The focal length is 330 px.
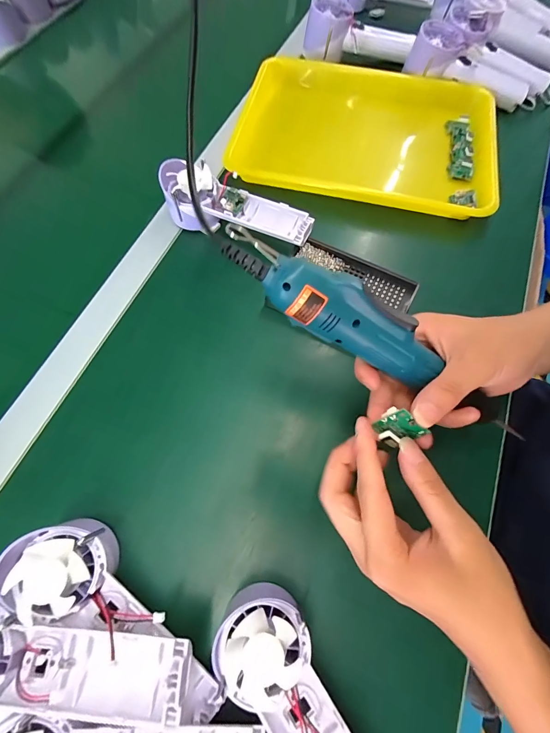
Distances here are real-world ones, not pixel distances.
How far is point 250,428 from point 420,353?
206 mm

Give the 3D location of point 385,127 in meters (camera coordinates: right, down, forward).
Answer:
(0.176, -0.383, 0.528)

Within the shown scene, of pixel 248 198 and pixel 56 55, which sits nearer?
pixel 248 198

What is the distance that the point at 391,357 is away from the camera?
228mm

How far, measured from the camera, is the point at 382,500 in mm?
201

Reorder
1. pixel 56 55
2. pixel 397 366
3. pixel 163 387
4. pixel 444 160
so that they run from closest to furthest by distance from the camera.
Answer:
pixel 397 366 < pixel 163 387 < pixel 444 160 < pixel 56 55

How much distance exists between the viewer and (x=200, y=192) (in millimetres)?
373

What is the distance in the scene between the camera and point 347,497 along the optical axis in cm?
22.7

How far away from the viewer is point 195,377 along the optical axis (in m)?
0.376

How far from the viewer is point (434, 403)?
0.214 m

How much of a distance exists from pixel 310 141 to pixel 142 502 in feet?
2.034

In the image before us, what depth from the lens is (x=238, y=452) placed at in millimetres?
363

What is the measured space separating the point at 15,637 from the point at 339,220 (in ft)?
1.636

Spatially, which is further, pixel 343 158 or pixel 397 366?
pixel 343 158

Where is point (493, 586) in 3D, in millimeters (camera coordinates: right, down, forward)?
(124, 125, 186)

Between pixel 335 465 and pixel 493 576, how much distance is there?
106 mm

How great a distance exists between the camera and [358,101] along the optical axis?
1.634 feet

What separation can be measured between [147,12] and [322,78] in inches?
22.54

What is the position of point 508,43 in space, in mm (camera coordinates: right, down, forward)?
(352, -488, 497)

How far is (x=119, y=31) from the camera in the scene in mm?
687

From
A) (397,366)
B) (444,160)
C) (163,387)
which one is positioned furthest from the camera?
(444,160)

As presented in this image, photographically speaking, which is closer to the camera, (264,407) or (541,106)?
(264,407)

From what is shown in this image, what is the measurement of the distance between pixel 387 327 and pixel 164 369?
0.250m
